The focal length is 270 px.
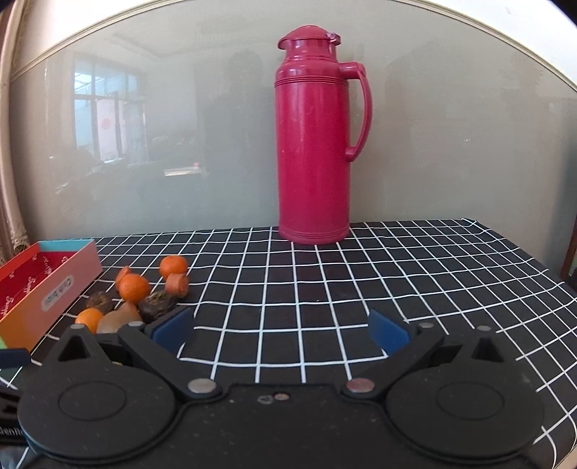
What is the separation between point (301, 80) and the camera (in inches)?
14.26

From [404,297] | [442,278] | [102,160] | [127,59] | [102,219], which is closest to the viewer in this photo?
[404,297]

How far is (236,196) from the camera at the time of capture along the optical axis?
1.808 feet

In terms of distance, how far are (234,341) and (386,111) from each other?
51.4 centimetres

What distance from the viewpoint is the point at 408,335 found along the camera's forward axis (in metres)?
0.086

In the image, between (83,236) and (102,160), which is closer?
(102,160)

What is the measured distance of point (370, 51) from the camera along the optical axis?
0.431 metres

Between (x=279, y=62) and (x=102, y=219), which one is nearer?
(x=279, y=62)

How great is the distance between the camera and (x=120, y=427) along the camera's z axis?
3.7cm

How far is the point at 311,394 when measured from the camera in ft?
0.179

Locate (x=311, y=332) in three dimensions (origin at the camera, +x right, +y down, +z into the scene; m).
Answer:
(0.028, 0.087, 0.260)

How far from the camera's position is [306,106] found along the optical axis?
38.2cm

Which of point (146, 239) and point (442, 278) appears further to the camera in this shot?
point (146, 239)

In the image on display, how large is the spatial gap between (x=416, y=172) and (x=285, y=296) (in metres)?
0.426

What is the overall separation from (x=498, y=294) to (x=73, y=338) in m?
0.425

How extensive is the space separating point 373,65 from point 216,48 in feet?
1.068

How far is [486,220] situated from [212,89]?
0.745 meters

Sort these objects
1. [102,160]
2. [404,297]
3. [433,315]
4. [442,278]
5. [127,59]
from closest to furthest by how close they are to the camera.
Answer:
[433,315], [404,297], [442,278], [127,59], [102,160]

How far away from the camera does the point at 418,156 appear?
51.8cm

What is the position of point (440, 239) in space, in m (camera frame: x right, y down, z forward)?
(0.305, -0.012, 0.457)

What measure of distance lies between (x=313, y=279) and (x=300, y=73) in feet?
1.039

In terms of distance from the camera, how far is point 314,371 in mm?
212

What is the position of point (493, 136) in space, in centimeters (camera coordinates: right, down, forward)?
(54.2, -28.0, 49.0)
